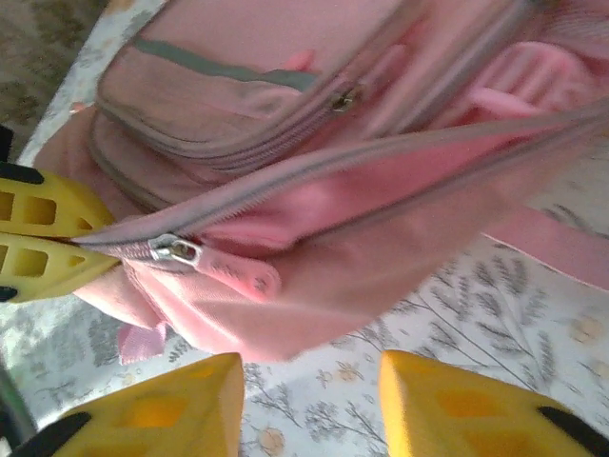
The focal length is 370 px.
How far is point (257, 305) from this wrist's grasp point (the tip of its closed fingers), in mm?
54

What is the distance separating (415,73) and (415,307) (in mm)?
137

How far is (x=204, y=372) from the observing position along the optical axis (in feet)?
0.261

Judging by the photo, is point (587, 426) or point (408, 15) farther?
point (408, 15)

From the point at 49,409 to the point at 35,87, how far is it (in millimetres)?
484

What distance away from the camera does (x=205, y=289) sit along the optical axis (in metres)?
0.136

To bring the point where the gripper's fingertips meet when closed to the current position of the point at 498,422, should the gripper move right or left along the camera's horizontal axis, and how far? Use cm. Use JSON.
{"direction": "right", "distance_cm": 2.9}

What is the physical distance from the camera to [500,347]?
0.199 meters

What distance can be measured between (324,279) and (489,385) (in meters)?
0.080

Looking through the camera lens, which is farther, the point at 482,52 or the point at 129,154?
the point at 129,154

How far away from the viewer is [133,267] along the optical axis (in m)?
0.147

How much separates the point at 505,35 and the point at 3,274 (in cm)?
21.4

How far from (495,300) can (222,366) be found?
0.579 ft

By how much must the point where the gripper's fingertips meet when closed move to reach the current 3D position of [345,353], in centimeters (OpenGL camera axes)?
(2.3, -4.4, -14.3)

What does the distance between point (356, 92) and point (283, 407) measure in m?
0.201

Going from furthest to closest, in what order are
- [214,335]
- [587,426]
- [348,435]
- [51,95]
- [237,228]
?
[51,95] → [348,435] → [214,335] → [237,228] → [587,426]

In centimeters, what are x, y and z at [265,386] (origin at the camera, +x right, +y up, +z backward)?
(-2.8, -10.8, -25.4)

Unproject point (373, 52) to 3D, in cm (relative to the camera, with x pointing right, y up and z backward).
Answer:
(2.6, 7.0, -14.8)

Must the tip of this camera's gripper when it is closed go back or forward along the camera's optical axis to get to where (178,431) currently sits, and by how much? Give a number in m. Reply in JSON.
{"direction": "back", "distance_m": 0.035}

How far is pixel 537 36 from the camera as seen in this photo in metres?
0.155

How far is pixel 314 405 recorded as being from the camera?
9.27 inches

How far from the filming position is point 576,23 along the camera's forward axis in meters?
0.152

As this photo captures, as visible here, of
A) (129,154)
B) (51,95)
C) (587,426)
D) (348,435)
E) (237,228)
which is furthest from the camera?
(51,95)

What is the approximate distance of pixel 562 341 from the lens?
0.614 feet

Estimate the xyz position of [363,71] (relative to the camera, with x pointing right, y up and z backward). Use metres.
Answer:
(0.022, 0.061, -0.145)

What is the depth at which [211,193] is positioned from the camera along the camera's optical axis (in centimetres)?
12.7

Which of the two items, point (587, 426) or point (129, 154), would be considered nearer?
point (587, 426)
